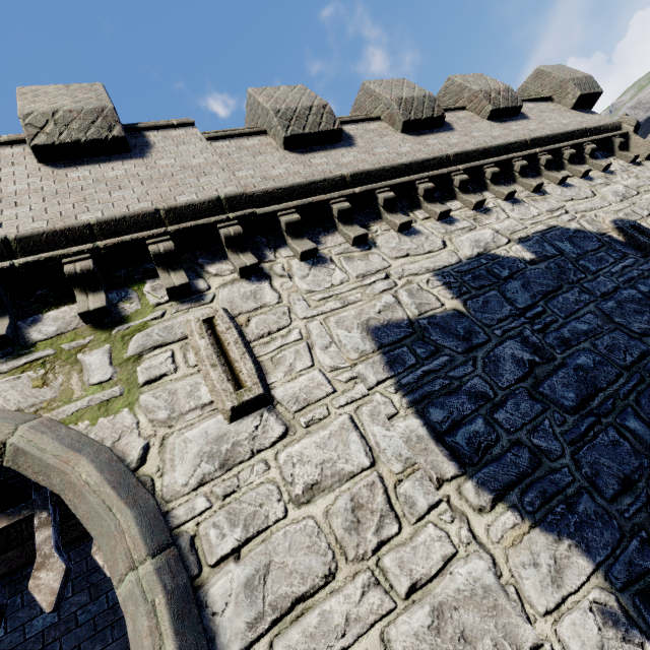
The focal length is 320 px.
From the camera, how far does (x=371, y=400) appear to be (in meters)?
3.80

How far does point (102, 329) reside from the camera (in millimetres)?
4008

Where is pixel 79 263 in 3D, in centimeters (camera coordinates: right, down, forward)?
(-313, -78, 415)

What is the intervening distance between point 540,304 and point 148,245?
19.6 ft

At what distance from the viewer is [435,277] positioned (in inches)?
209

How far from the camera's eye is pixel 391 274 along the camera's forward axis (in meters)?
5.25

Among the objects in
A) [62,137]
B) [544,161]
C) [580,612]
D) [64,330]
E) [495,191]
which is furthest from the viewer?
[544,161]

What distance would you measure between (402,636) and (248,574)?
1.32 m

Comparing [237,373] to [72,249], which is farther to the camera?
[72,249]

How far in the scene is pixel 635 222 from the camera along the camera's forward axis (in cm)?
688

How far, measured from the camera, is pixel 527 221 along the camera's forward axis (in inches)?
264

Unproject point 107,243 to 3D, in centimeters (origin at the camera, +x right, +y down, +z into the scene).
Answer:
(-291, -109, 434)

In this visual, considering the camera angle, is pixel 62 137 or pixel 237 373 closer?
pixel 237 373

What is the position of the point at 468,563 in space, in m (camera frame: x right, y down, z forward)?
(1.29, 2.14, 2.91)

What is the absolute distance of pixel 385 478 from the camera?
10.8 feet

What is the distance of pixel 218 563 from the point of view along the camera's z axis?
2.73 meters

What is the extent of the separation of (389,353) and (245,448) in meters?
2.11

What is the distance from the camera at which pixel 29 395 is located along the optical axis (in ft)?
11.2

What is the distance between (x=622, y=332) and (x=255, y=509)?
579cm

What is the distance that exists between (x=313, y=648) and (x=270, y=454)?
58.7 inches

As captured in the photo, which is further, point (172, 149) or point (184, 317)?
point (172, 149)

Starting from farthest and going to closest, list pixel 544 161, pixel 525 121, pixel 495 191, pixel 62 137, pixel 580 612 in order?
pixel 525 121
pixel 544 161
pixel 495 191
pixel 62 137
pixel 580 612

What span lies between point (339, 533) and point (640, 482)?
3385 mm
